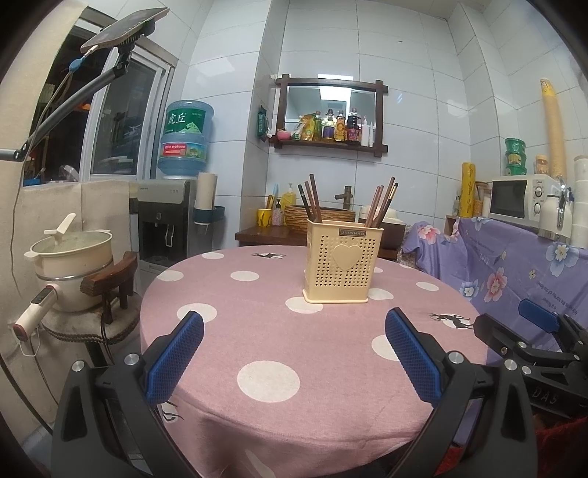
Can you tell how far the spot at (426,399) is from the camera? 5.8 cm
More than 19 cm between the camera and the cream utensil holder at (344,263)? (Y/N) Y
I want to know how far the spot at (244,192) is from the camera. 115.4 cm
Tell me which of the round table at (257,331) and the spot at (115,281) is more distant from the lens. The spot at (115,281)
Depth of the spot at (236,200) from the viewer? 113.4 cm
what depth is the spot at (224,253) at 71.2 cm
Give the depth of the spot at (371,379) relative to the camera. 22.7 cm
